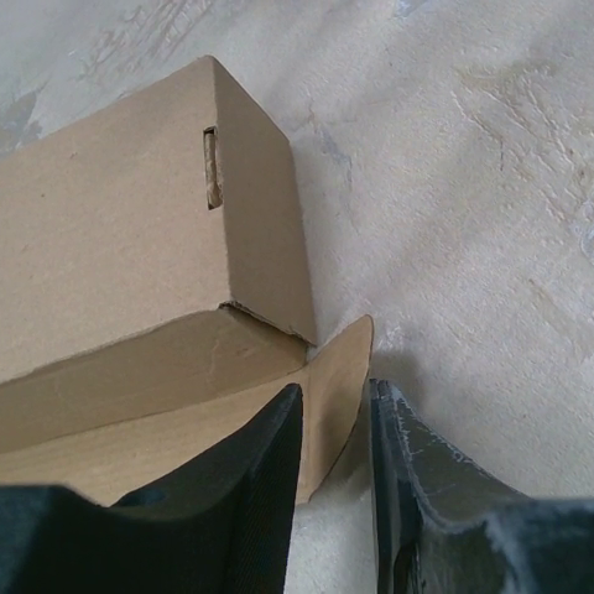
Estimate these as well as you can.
[INFO] the box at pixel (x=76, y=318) side relative to gripper (left/right): Left
[INFO] the box offset from the fingertips along pointing direction: 1.9 cm
